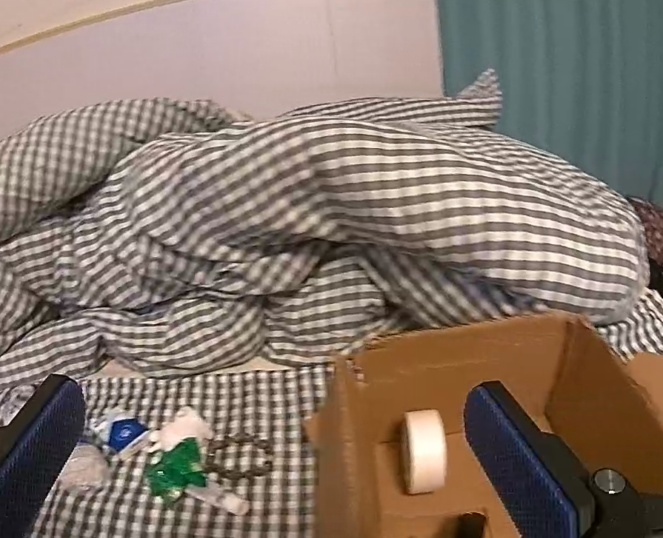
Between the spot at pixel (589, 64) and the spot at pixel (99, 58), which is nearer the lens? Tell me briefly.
The spot at pixel (99, 58), it seems.
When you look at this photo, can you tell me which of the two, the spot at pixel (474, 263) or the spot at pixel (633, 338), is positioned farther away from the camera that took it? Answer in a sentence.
The spot at pixel (633, 338) is farther.
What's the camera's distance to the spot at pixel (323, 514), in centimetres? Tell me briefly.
Depth: 33.8 centimetres.
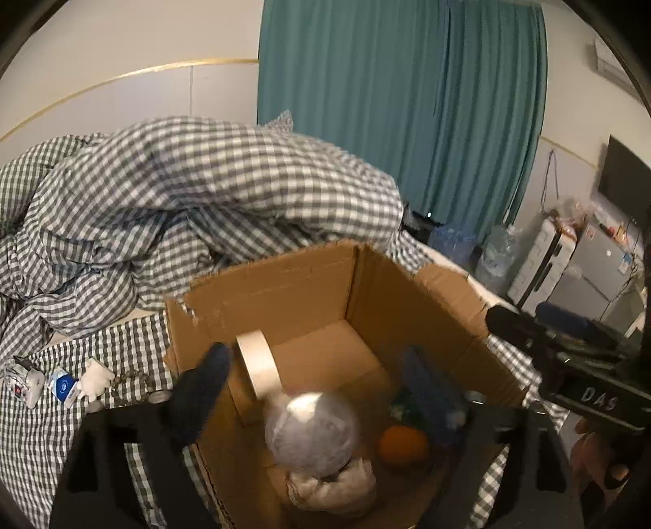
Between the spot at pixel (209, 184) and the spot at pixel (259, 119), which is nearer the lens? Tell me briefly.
The spot at pixel (209, 184), it seems.
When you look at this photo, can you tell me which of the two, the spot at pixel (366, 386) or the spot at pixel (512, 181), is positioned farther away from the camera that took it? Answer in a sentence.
The spot at pixel (512, 181) is farther.
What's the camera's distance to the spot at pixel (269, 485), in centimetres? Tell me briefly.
Depth: 20.0 centimetres.
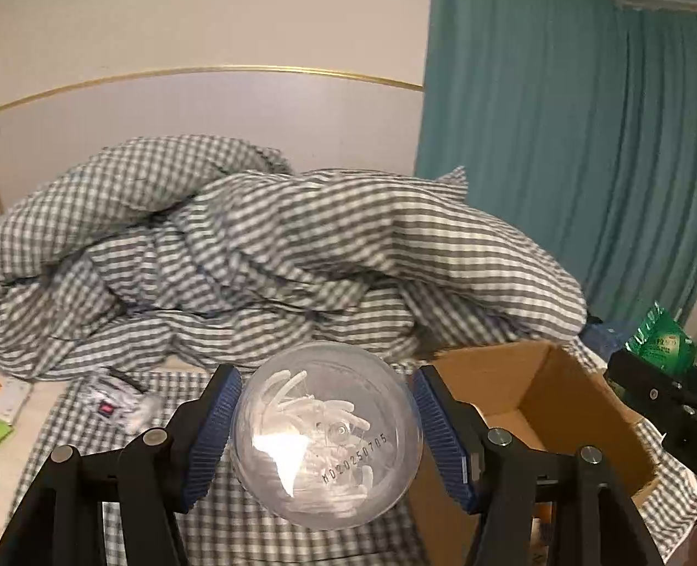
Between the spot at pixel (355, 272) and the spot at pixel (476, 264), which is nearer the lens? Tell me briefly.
The spot at pixel (476, 264), it seems.
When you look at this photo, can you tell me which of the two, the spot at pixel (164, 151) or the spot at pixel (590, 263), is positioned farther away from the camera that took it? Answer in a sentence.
The spot at pixel (590, 263) is farther.
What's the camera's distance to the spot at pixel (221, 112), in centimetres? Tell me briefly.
Depth: 110.8 centimetres.
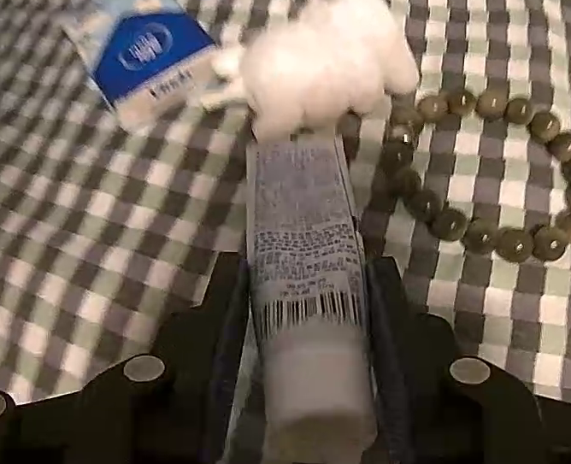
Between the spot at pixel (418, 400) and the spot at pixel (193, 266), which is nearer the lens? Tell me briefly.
The spot at pixel (418, 400), it seems.
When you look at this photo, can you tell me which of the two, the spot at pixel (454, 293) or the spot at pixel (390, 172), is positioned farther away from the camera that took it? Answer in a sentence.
The spot at pixel (390, 172) is farther.
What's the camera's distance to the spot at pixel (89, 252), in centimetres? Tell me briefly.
Depth: 18.9 centimetres.
